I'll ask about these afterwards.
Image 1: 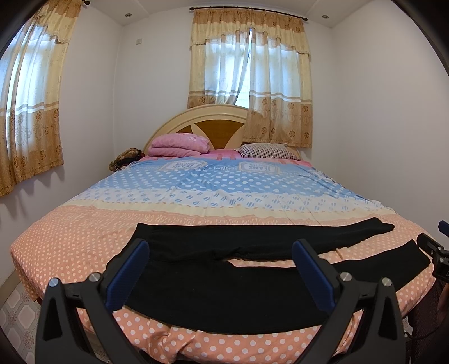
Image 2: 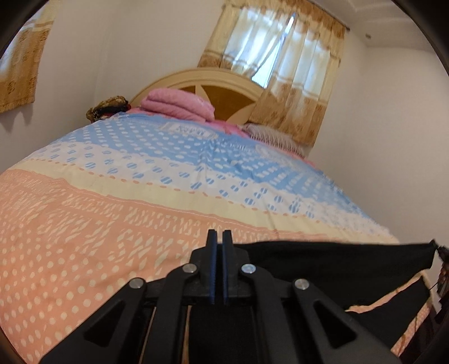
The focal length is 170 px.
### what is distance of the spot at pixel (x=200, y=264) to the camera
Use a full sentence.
In camera coordinates, the spot at pixel (x=200, y=264) has a depth of 8 cm.

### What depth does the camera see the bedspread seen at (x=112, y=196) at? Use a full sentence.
Seen from the camera, the bedspread seen at (x=112, y=196) lies at a depth of 29 cm.

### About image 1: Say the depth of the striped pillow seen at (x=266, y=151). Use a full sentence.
From the lens, the striped pillow seen at (x=266, y=151) is about 164 cm away.

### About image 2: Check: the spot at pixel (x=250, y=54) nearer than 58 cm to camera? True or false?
False.

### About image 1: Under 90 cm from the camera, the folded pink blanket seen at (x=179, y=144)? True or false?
False.

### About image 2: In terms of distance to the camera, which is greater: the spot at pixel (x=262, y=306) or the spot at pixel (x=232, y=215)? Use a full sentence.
Between the spot at pixel (x=262, y=306) and the spot at pixel (x=232, y=215), the object deeper in the scene is the spot at pixel (x=232, y=215).

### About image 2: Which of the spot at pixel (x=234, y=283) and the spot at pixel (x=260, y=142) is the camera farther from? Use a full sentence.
Of the spot at pixel (x=234, y=283) and the spot at pixel (x=260, y=142), the one with the larger depth is the spot at pixel (x=260, y=142).

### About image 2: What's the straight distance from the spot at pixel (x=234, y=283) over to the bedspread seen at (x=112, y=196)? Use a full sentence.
The vector from the spot at pixel (x=234, y=283) to the bedspread seen at (x=112, y=196) has a length of 31 cm.

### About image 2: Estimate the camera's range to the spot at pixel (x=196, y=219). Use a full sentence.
The spot at pixel (x=196, y=219) lies at roughly 32 cm from the camera.

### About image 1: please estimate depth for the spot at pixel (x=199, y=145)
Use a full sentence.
The z-distance from the camera to the spot at pixel (x=199, y=145) is 158 cm.

